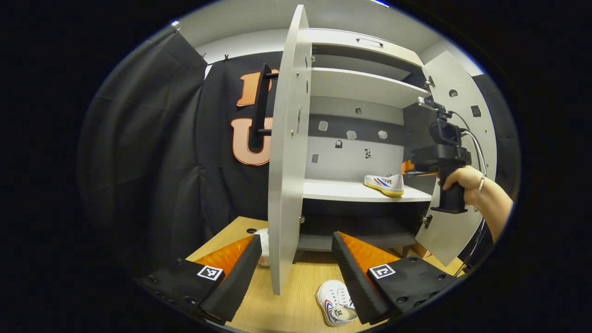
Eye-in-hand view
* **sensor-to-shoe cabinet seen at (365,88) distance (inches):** 17.7
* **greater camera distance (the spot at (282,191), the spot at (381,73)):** spot at (381,73)
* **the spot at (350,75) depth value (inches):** 14.9
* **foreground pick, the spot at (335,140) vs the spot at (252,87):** spot at (335,140)
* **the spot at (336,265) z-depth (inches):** 16.8
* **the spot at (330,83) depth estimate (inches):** 18.2
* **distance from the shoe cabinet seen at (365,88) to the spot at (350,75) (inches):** 4.5
